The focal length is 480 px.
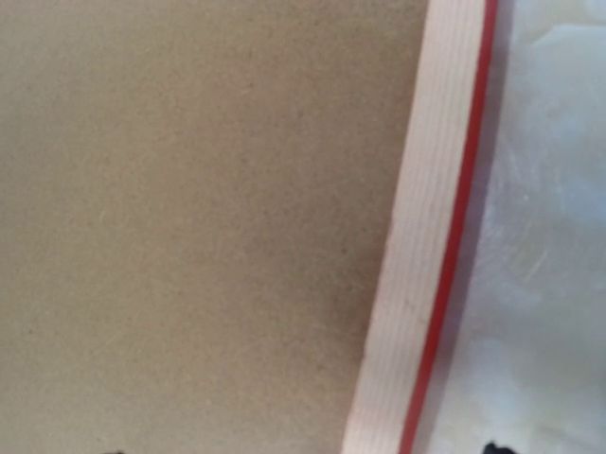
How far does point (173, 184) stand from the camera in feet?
0.534

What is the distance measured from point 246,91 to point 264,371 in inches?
3.47

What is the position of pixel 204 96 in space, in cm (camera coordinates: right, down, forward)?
(-3.2, -4.5, 16.0)

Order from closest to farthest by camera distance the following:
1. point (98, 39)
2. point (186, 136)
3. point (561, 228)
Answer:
1. point (561, 228)
2. point (186, 136)
3. point (98, 39)

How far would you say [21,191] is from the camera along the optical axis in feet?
0.718

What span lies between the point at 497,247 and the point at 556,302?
2.2cm

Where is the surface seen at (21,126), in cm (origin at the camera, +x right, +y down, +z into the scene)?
(-14.2, -5.2, 22.4)

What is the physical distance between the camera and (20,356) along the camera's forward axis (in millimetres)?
210

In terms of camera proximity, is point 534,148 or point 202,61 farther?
point 202,61

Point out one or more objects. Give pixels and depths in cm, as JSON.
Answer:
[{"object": "board", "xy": [189, 236], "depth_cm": 15.7}]

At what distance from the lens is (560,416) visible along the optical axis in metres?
0.116

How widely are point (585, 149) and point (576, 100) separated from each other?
14 millimetres

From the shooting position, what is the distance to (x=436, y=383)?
13.3 cm

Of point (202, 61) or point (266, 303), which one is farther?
point (202, 61)

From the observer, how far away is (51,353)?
197 mm

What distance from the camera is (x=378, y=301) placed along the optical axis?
130mm

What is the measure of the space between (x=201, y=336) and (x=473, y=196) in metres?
0.094

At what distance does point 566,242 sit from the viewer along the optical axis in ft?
0.392
